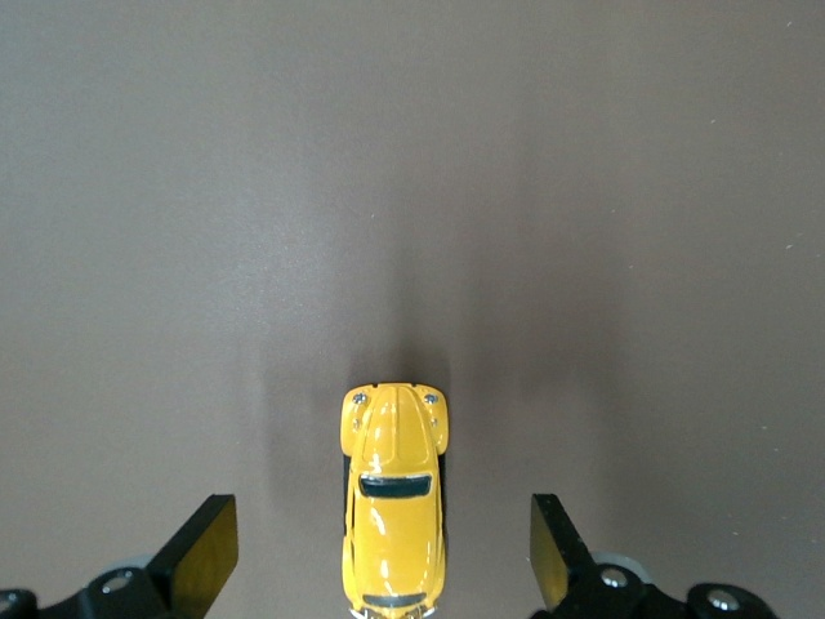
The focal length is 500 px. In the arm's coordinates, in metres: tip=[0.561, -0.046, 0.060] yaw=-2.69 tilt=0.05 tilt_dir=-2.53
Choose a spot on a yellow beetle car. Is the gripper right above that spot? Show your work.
Yellow beetle car: at (393, 422)
Spot straight below the gripper: (386, 459)
Offset right in the image: about 0.003 m
Offset up in the image: about 0.014 m
Image right, in the arm's axes = (cos(yaw), sin(yaw)) = (cos(-2.69), sin(-2.69)) = (-0.900, -0.436)
Image up, in the arm's axes = (-sin(yaw), cos(yaw)) = (0.436, -0.900)
Move = offset right * image right + offset up * image up = 0.003 * (-0.900, -0.436) + 0.014 * (0.436, -0.900) = (0.003, -0.014) m
Target = tip + move = (0.561, -0.046) + (0.003, -0.014) = (0.564, -0.060) m
Distance to move = sqrt(0.003^2 + (-0.014)^2) = 0.014 m
Lined up (within 0.02 m)? 0.014 < 0.02, so yes
